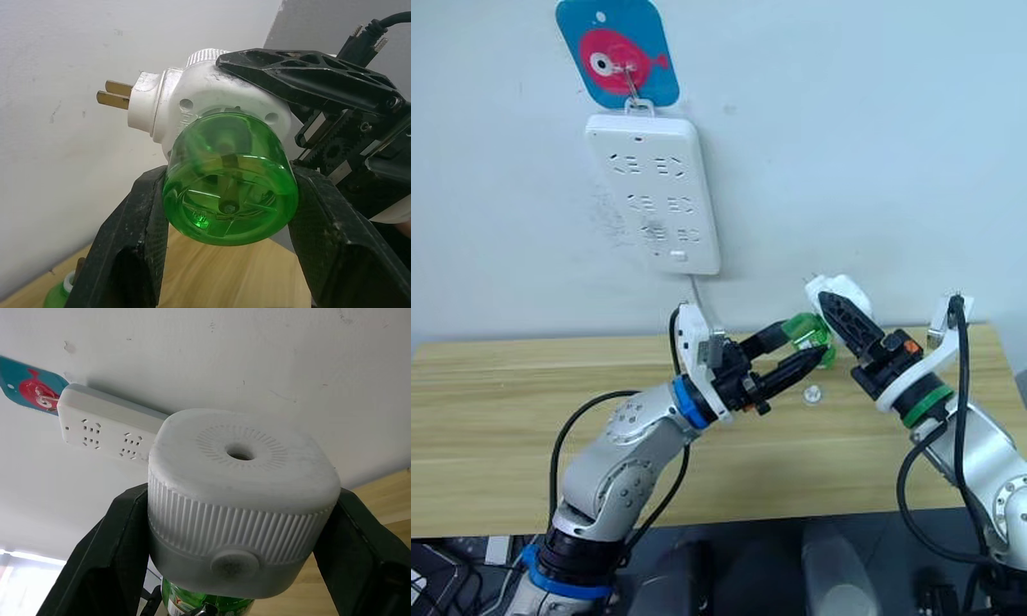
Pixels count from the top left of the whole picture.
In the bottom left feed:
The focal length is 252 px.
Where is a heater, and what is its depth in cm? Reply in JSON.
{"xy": [241, 501], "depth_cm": 6.2}
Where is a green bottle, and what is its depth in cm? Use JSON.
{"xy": [199, 604], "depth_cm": 9.0}
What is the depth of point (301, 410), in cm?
23.1
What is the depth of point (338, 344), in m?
0.17
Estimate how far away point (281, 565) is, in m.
0.07
